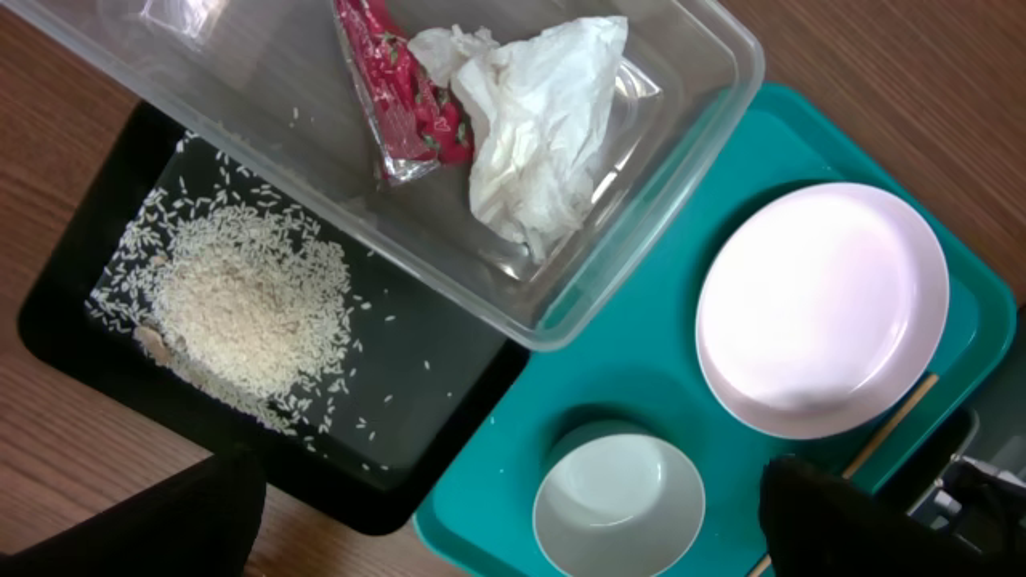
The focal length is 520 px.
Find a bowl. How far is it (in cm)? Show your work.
Pixel: (824, 289)
Opposite edges: (725, 407), (918, 215)
Apparent size = √((918 − 725)² + (407 − 215)²) = 272 px
Actual size ≈ 18.9 cm
Depth = focal length × actual size ÷ apparent size = 520 × 18.9 ÷ 272 = 36.1 cm
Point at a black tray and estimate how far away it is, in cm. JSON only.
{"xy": [72, 345], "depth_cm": 34.5}
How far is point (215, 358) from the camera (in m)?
0.362
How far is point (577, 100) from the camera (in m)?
0.299
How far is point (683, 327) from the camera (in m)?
0.383
